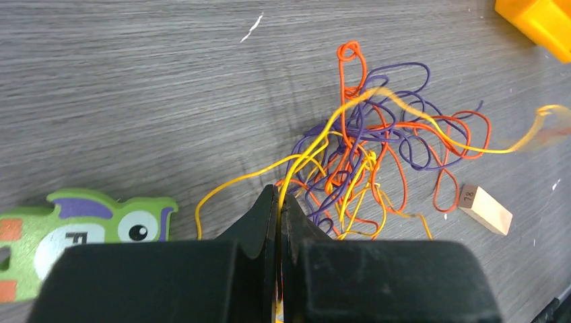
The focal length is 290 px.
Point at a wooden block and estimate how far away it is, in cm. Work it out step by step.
Location: (479, 204)
Opposite edges: (477, 220), (493, 199)
Size in pixels = sqrt((493 - 477)^2 + (220 - 199)^2) = 26 px
Physical size: about 2.7 cm
Depth = focal length * physical size / size in pixels = 290 * 2.7 / 26 = 30.1 cm
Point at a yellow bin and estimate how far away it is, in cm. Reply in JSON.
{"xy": [540, 17], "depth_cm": 27.5}
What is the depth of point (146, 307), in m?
0.03
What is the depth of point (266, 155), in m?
0.19
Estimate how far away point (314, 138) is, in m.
0.20
